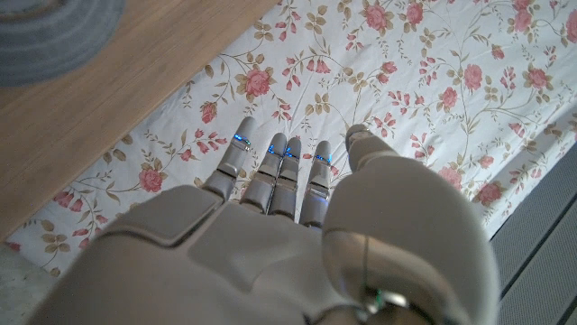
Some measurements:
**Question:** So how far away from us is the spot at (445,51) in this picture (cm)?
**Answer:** 53.1 cm

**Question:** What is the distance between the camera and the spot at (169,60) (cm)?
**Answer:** 32.6 cm

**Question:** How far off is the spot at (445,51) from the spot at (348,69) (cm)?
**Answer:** 27.9 cm

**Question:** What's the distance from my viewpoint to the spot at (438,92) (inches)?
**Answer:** 21.0 in

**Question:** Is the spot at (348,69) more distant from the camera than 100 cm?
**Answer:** no

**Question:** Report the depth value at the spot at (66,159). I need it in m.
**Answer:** 0.322 m

